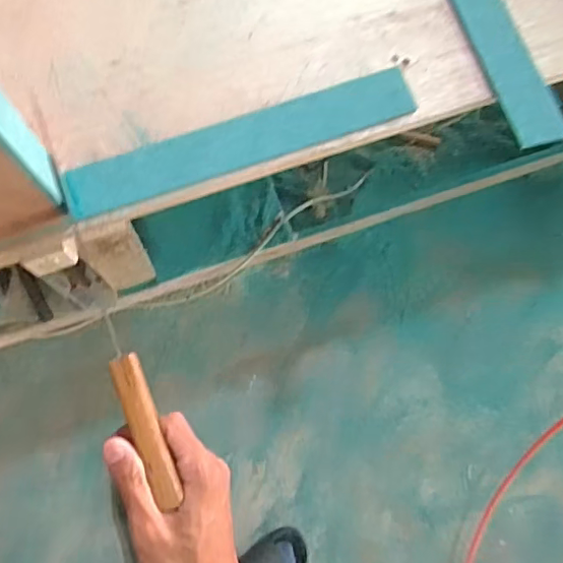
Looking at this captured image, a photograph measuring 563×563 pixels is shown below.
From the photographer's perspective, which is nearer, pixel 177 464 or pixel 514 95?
pixel 177 464

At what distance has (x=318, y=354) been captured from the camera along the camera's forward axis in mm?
1347

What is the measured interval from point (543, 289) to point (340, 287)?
0.463m

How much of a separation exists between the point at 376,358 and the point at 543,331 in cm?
37.9

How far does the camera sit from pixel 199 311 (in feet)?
4.295

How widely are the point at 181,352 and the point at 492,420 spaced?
2.303ft

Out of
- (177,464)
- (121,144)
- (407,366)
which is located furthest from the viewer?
(407,366)

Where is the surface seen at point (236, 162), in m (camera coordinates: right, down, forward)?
(-0.045, -0.118, 0.554)

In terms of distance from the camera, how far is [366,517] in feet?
4.219

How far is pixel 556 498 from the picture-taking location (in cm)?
137.9

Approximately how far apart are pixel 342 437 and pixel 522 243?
0.736 meters

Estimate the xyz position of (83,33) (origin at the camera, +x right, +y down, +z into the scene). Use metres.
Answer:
(-0.210, -0.265, 0.568)

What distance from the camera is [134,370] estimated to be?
0.444 meters

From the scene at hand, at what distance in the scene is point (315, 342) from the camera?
4.426 ft

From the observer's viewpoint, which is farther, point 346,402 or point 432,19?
point 346,402

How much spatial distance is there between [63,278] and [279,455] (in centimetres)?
60.0

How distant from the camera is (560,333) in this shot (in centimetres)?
139.3

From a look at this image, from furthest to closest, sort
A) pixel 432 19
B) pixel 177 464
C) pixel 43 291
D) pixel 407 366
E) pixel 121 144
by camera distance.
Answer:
pixel 407 366
pixel 43 291
pixel 432 19
pixel 121 144
pixel 177 464

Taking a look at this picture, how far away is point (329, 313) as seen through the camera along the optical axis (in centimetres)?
135.7

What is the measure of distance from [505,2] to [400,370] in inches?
35.37

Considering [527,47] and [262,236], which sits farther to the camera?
[262,236]

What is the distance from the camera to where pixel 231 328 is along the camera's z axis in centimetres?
132.0

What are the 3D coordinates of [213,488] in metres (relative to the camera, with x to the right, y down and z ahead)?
(-0.050, 0.146, 0.422)
